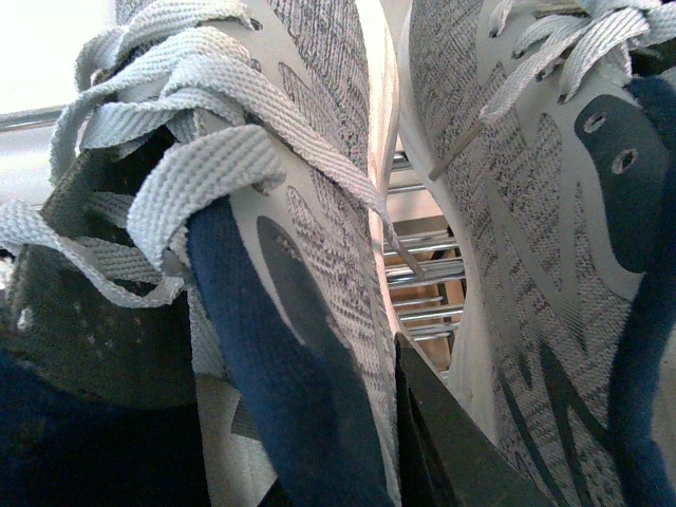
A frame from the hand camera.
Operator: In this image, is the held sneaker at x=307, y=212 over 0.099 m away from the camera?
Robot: no
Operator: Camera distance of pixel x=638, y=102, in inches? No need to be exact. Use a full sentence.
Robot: The z-distance from the camera to pixel x=638, y=102 is 3 in.
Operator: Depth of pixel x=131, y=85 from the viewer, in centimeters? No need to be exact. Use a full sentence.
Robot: Pixel x=131, y=85 lies at roughly 7 cm from the camera.
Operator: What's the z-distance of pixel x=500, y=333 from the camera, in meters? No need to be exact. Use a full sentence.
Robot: Seen from the camera, pixel x=500, y=333 lies at a depth of 0.11 m.
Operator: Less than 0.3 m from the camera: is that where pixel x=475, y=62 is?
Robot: yes
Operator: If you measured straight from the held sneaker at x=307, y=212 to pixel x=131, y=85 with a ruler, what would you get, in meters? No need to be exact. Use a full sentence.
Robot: The distance separating the held sneaker at x=307, y=212 and pixel x=131, y=85 is roughly 0.04 m.
